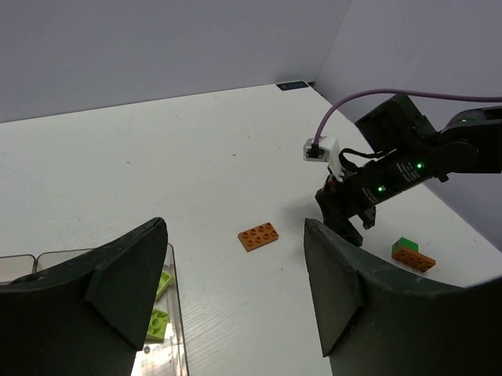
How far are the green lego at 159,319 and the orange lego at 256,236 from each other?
19.3 cm
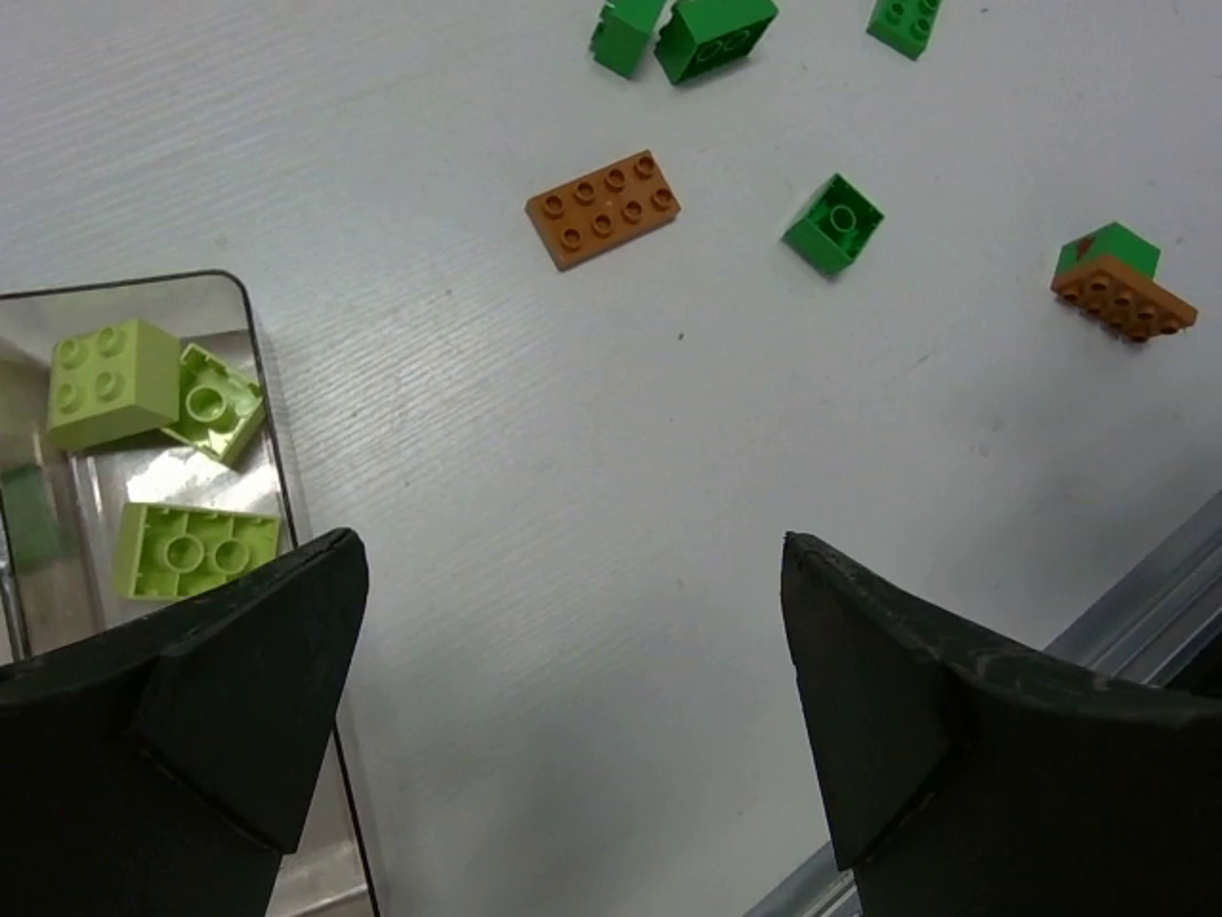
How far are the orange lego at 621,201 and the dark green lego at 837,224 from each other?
10.7 cm
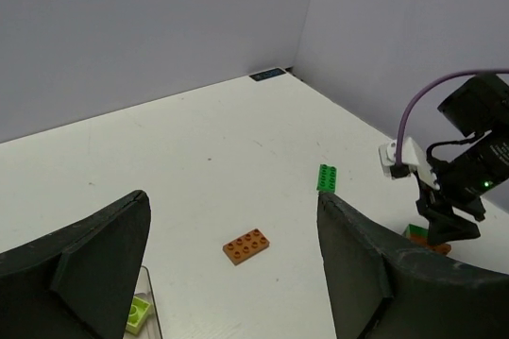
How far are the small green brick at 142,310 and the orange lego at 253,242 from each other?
18.1 cm
